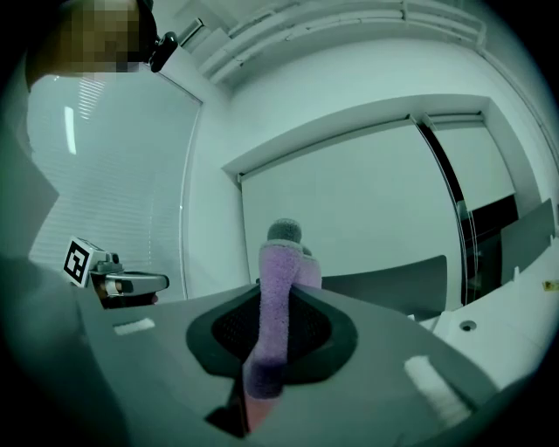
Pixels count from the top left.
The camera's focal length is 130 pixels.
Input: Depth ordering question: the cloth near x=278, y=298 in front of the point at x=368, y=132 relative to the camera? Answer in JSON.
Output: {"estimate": true}
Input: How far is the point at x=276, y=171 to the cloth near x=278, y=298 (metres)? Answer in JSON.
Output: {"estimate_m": 0.884}
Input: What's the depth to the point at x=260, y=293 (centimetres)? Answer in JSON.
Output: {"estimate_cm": 9.4}
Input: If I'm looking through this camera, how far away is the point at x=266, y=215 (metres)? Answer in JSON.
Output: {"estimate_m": 0.868}
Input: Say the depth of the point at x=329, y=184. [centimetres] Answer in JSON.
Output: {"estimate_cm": 69.8}
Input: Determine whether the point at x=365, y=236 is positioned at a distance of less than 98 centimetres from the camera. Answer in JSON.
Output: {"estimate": true}
